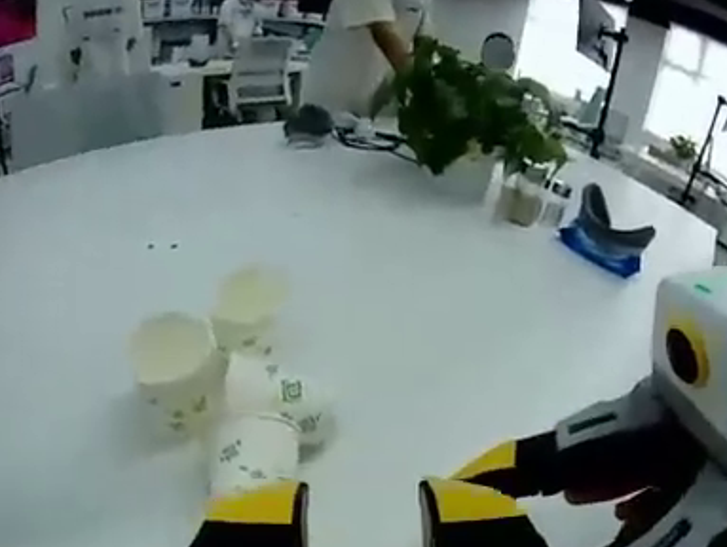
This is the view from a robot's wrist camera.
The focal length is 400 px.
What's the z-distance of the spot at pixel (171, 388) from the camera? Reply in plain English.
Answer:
The distance from the camera to the spot at pixel (171, 388) is 24.1 cm.
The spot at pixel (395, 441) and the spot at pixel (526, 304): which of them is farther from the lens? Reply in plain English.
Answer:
Of the pair the spot at pixel (395, 441) and the spot at pixel (526, 304), the one farther out is the spot at pixel (526, 304).
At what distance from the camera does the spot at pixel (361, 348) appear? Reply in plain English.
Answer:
In camera coordinates, the spot at pixel (361, 348) has a depth of 40.6 cm.
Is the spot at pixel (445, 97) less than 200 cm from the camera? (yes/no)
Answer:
yes
